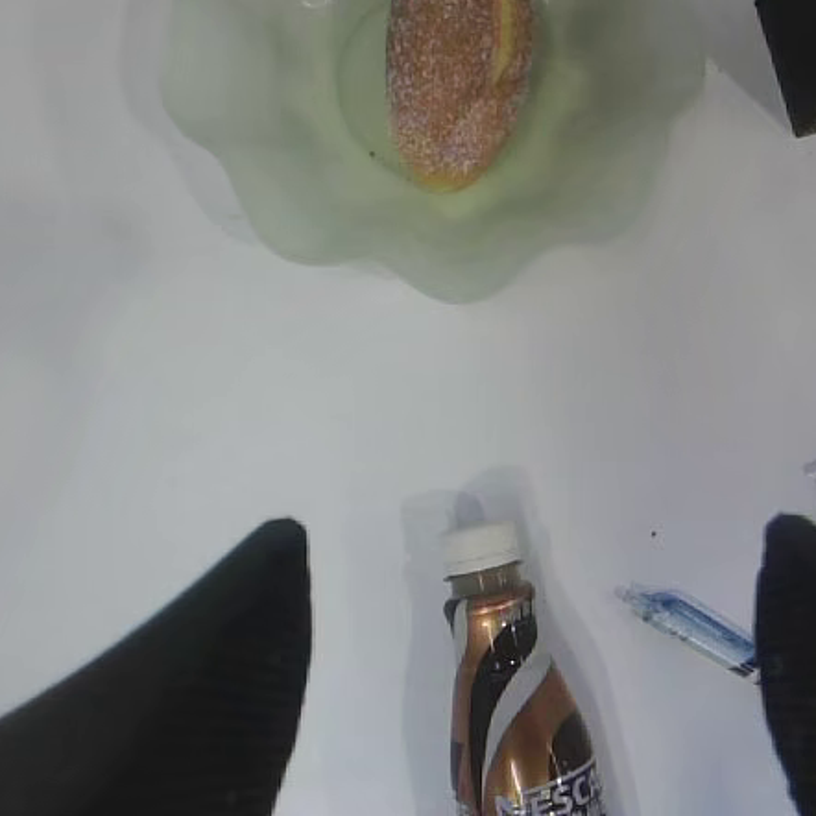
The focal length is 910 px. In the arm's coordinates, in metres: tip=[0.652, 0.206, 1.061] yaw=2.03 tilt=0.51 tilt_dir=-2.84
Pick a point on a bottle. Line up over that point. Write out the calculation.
Bottle: pixel (523, 756)
Spot straight below the gripper: (469, 500)
Offset right in the image ≈ 0.020 m
Offset up in the image ≈ -0.091 m
Image right, in the arm's axes = (cos(yaw), sin(yaw)) = (cos(2.03), sin(2.03)) = (-0.443, 0.896)
Image up, in the arm's axes = (-sin(yaw), cos(yaw)) = (-0.896, -0.443)
Move = offset right × image right + offset up × image up = 0.020 × (-0.443, 0.896) + (-0.091) × (-0.896, -0.443) = (0.073, 0.058) m
Target = tip + move = (0.652, 0.206) + (0.073, 0.058) = (0.725, 0.264) m
Distance to move = √(0.073² + 0.058²) = 0.093 m
Already lined up (within 0.02 m)? 0.093 ≥ 0.02, so no
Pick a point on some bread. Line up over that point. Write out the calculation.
Bread: pixel (462, 12)
Spot straight below the gripper: (469, 500)
Offset right in the image ≈ -0.008 m
Offset up in the image ≈ 0.192 m
Image right, in the arm's axes = (cos(yaw), sin(yaw)) = (cos(2.03), sin(2.03)) = (-0.443, 0.896)
Image up, in the arm's axes = (-sin(yaw), cos(yaw)) = (-0.896, -0.443)
Move = offset right × image right + offset up × image up = -0.008 × (-0.443, 0.896) + 0.192 × (-0.896, -0.443) = (-0.168, -0.092) m
Target = tip + move = (0.652, 0.206) + (-0.168, -0.092) = (0.484, 0.114) m
Distance to move = √((-0.168)² + (-0.092)²) = 0.192 m
Already lined up (within 0.02 m)? 0.192 ≥ 0.02, so no
